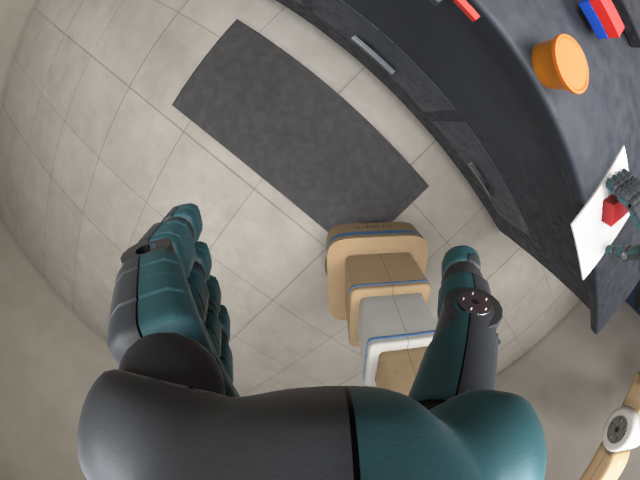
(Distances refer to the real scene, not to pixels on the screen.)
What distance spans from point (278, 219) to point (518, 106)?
3.800 feet

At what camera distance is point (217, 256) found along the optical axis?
142.5 cm

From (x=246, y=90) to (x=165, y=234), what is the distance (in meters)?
1.196

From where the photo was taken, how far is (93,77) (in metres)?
0.903

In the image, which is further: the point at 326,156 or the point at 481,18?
the point at 326,156

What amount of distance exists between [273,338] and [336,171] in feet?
4.022

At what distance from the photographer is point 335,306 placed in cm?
131.6

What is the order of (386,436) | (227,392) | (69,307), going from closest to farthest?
(386,436) < (227,392) < (69,307)

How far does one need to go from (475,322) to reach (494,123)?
0.684 meters

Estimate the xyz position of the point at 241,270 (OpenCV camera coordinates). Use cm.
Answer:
(-46.8, 18.2, 146.4)

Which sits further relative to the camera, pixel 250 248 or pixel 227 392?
pixel 250 248

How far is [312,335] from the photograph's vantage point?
1690 millimetres

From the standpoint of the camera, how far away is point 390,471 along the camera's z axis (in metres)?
0.018

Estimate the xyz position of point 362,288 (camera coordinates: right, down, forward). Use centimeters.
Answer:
(16.1, 18.3, 94.3)

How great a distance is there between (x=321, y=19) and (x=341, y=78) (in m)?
0.307

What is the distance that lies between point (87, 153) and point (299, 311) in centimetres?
180.5

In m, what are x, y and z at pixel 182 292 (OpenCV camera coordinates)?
(-0.039, 0.015, 0.065)

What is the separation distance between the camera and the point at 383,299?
0.928 m

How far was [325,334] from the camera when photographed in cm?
168.4

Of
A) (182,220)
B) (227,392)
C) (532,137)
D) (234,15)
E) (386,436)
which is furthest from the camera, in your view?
(234,15)

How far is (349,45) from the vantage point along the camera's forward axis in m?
0.850

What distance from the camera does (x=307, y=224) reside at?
52.51 inches

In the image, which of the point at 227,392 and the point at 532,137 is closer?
the point at 227,392
